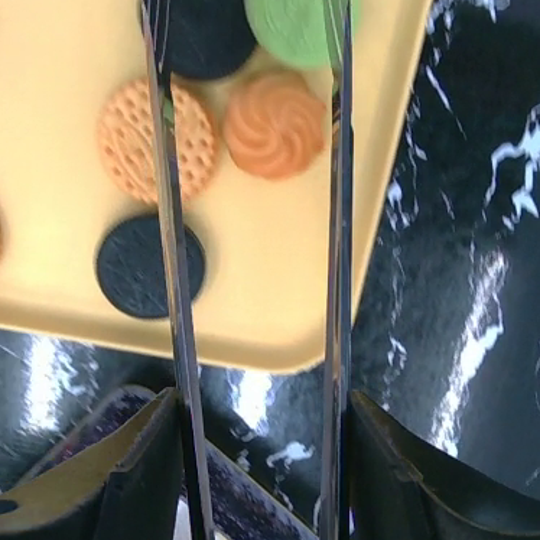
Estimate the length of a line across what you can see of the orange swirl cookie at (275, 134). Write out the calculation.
Physical span ≈ 4.1 cm
Edge pixels: (275, 70), (275, 179)
Span in the image = 179 − 70 = 109 px
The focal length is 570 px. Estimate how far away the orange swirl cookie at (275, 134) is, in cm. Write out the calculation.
Depth = focal length × physical span ÷ span in the image = 570 × 4.1 ÷ 109 = 21.4 cm
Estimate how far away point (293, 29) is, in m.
0.21
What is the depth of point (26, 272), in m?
0.25
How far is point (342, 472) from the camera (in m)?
0.13
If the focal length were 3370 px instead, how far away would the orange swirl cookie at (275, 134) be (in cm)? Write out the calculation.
Depth = focal length × physical span ÷ span in the image = 3370 × 4.1 ÷ 109 = 126.8 cm
